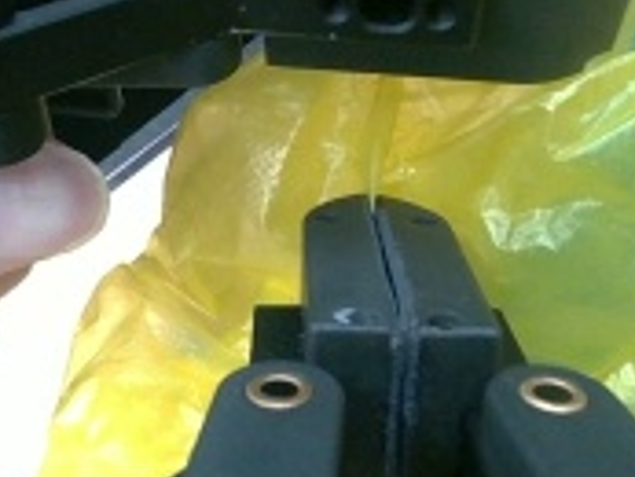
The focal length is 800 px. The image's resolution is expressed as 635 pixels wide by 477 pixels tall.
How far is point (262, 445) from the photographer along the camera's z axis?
3.22 inches

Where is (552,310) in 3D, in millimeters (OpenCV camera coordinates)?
(44, 13, 153)

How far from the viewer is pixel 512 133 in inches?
6.03

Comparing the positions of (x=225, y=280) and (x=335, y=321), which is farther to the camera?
(x=225, y=280)

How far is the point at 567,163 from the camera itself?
153 mm

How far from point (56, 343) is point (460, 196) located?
27.1cm

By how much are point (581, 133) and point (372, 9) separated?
0.085 metres

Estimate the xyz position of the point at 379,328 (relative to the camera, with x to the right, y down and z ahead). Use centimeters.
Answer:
(0.8, 1.1, 10.0)

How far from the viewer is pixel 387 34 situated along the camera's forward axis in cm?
8.3

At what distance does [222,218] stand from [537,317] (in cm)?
6.3

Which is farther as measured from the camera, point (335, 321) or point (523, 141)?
point (523, 141)

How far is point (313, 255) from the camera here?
0.117 m

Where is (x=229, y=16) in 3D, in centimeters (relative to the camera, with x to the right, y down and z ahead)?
(-0.8, -2.0, 7.0)

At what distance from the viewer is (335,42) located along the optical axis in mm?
78

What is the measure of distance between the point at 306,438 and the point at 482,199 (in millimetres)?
82

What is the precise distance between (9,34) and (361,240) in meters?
0.071

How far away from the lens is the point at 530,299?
152 millimetres

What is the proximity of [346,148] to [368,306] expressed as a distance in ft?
0.178

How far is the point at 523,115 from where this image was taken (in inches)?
6.04

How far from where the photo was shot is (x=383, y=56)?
0.084 metres
